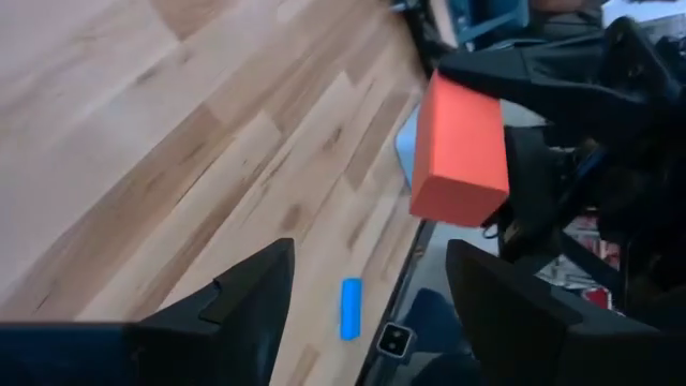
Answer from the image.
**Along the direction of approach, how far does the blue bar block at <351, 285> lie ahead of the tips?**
0.294 meters.

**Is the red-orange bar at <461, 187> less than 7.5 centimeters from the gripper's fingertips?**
Yes.

